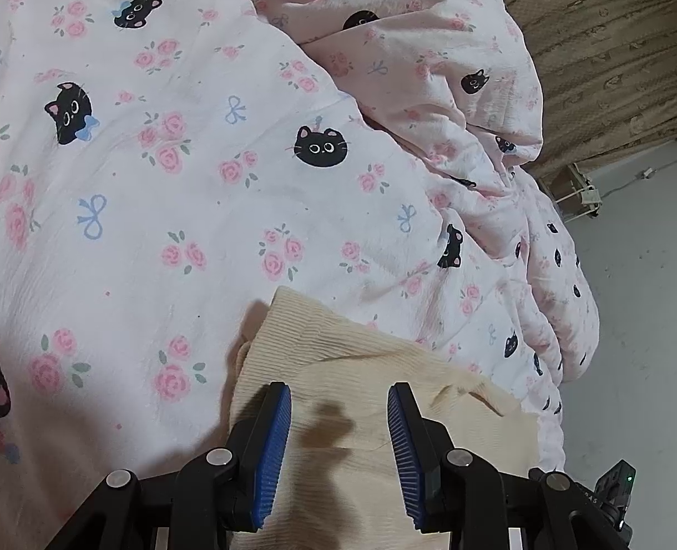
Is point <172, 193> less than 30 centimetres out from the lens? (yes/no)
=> yes
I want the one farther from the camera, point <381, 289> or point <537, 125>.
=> point <537, 125>
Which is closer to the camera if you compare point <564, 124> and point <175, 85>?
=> point <175, 85>
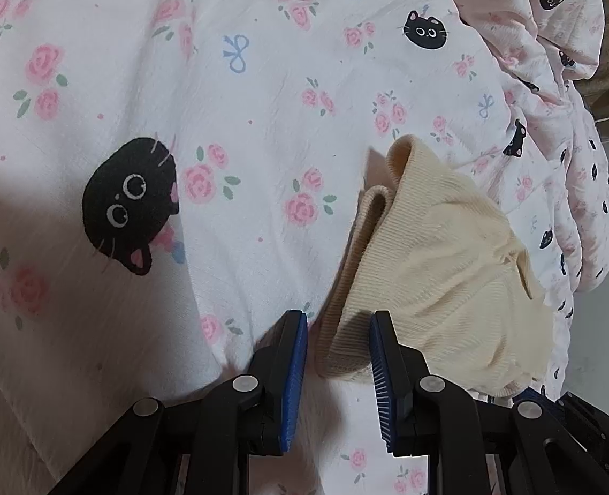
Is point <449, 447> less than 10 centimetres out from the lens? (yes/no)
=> yes
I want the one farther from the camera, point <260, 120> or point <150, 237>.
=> point <260, 120>
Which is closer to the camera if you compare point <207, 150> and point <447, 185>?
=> point <207, 150>
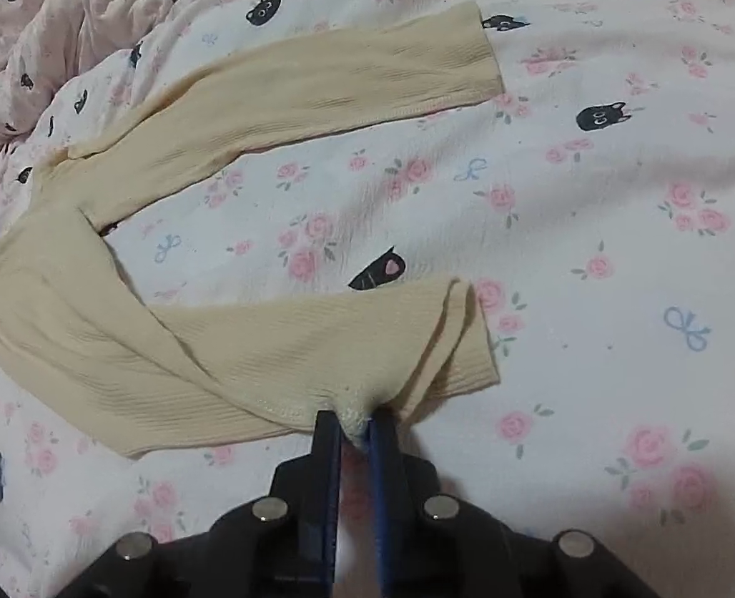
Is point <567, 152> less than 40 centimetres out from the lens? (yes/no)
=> yes
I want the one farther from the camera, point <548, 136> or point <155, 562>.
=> point <548, 136>
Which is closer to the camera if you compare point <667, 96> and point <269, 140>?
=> point <667, 96>
